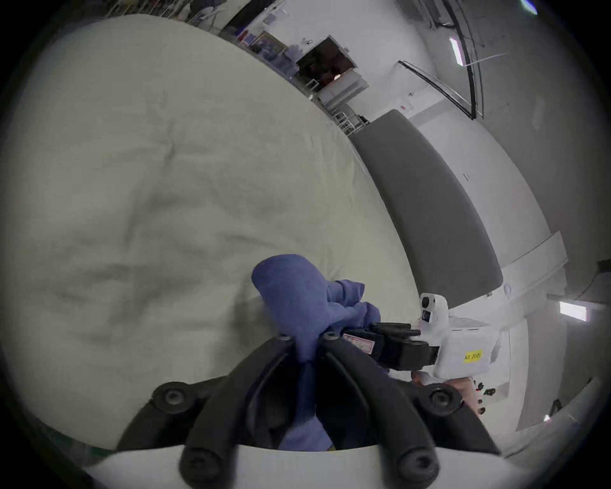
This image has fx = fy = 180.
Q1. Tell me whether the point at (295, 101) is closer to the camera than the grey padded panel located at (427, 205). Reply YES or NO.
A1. YES

